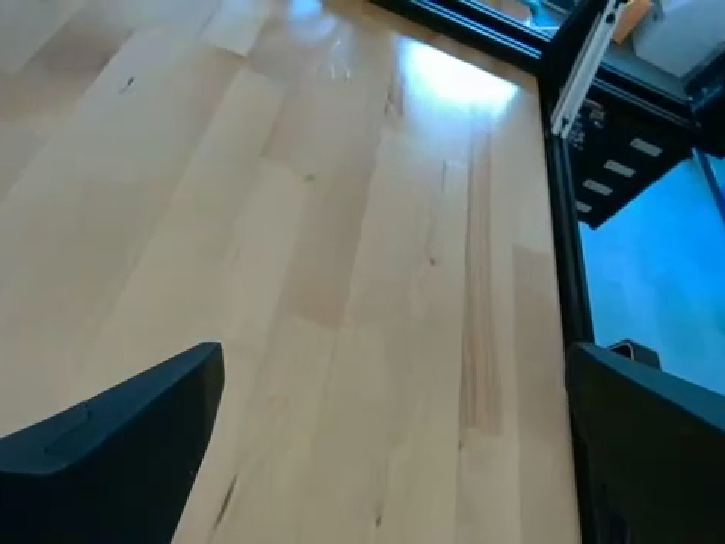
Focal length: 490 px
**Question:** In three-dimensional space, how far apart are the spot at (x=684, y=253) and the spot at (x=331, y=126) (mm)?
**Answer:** about 2131 millimeters

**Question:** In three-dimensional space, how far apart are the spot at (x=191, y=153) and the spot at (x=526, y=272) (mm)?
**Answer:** about 300 millimeters

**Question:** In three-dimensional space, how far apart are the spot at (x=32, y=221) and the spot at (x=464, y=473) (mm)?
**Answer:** about 322 millimeters

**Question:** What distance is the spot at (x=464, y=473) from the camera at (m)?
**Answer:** about 0.320 meters

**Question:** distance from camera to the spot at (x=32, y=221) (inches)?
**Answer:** about 11.9 inches

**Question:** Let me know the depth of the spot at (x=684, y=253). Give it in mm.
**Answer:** about 2074 millimeters

